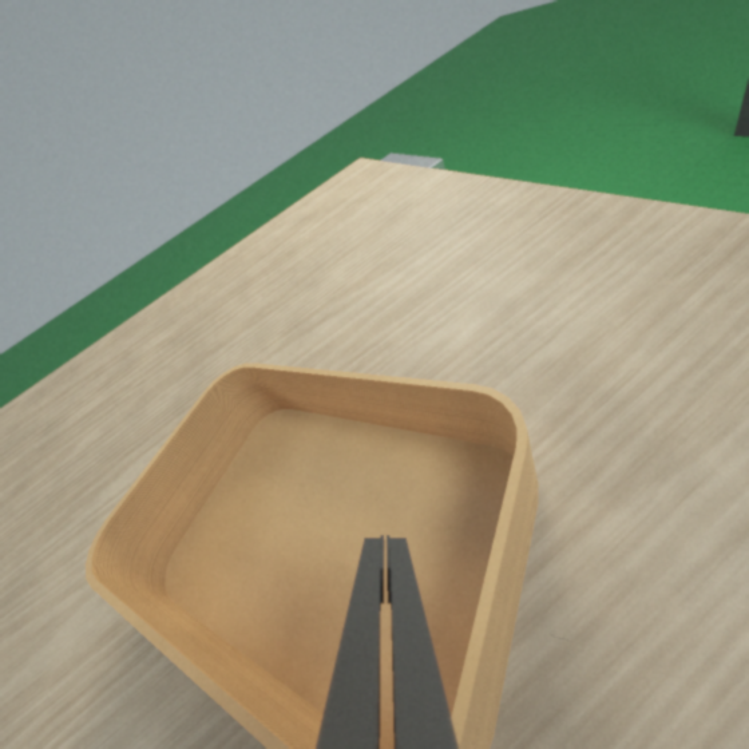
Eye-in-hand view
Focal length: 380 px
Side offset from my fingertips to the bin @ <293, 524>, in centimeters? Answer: left 5.8 cm
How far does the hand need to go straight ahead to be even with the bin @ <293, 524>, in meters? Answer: about 0.107 m
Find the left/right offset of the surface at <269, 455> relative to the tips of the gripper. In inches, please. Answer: left 3.5 in
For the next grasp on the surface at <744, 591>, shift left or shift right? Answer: right
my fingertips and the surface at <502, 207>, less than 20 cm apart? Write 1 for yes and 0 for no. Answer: 0
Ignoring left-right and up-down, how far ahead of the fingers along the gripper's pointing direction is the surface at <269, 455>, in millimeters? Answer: about 161 mm
